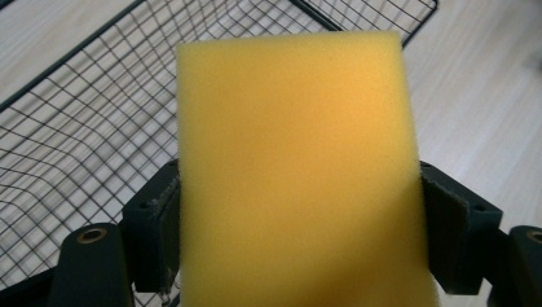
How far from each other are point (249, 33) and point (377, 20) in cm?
12.4

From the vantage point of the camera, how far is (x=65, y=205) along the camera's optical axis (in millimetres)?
216

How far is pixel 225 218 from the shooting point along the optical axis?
69mm

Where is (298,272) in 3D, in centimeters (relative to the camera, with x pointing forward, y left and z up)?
(6.9, -0.7, -2.9)

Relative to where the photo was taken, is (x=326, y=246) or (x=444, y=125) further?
(x=444, y=125)

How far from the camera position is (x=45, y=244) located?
0.209 m

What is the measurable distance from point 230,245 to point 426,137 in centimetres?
23.0

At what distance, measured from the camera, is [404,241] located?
7.1cm

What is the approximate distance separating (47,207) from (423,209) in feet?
0.844

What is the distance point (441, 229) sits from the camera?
70 mm

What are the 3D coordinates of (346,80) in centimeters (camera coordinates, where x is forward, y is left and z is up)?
(7.2, -1.9, 1.9)

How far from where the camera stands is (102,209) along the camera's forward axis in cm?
21.6

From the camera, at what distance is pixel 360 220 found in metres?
0.070

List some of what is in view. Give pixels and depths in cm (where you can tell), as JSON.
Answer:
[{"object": "basket", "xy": [79, 115]}, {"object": "sponge", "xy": [296, 174], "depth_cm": 7.0}]

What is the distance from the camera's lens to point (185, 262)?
0.239 ft

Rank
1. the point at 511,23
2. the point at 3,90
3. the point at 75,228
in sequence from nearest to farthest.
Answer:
the point at 75,228, the point at 3,90, the point at 511,23

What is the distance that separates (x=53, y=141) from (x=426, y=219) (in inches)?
10.61

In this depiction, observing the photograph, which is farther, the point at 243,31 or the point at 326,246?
the point at 243,31
